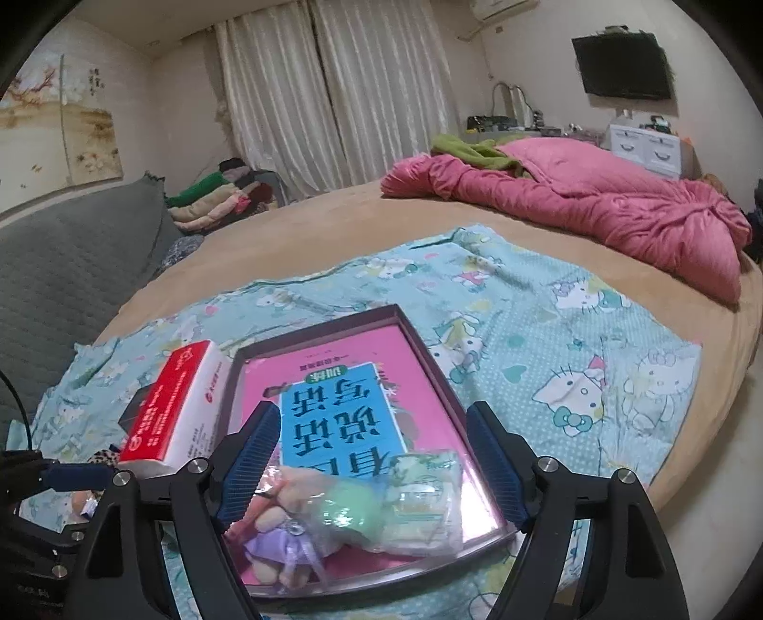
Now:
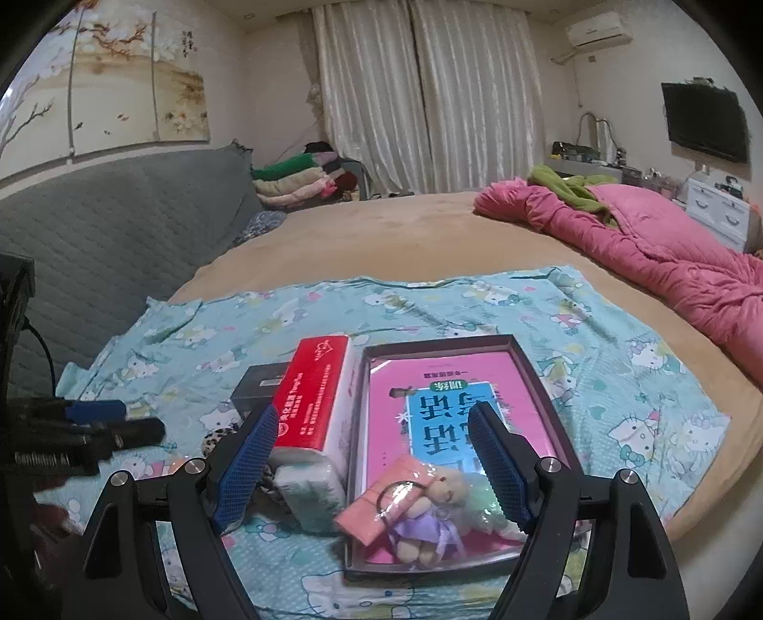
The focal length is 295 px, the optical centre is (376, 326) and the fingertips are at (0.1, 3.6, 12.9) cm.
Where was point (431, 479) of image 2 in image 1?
[278, 485]
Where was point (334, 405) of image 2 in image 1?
[182, 412]
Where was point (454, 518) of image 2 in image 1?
[310, 532]
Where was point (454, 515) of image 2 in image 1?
[309, 528]
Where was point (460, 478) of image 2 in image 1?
[314, 482]
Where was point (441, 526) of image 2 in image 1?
[291, 542]
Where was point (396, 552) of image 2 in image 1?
[254, 572]
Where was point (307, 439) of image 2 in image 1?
[152, 450]
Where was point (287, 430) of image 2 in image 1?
[140, 443]
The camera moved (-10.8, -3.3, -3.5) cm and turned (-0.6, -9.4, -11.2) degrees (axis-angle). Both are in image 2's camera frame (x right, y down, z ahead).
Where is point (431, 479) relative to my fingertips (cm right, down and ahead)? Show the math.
Match in image 1: (278, 485)
Lens distortion: too large to triangulate
Depth by eye: about 22.8 cm
Right of the camera: about 4.8 cm
Down from the camera: about 13.3 cm
Offset = (right, down, depth) - fingertips = (4.8, 13.3, 22.8) - (0.1, 3.6, 12.9) = (4.7, 9.7, 9.9) cm
Between the fingers? no
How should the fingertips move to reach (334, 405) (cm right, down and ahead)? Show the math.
Match in image 1: (182, 412)
Lens distortion: too large to triangulate
Depth by eye: about 27.7 cm
Right of the camera: about -4.1 cm
Down from the camera: about 7.6 cm
Offset = (right, down, depth) - fingertips = (-4.1, 7.6, 27.7) - (0.1, 3.6, 12.9) = (-4.2, 4.0, 14.8) cm
Between the fingers? no
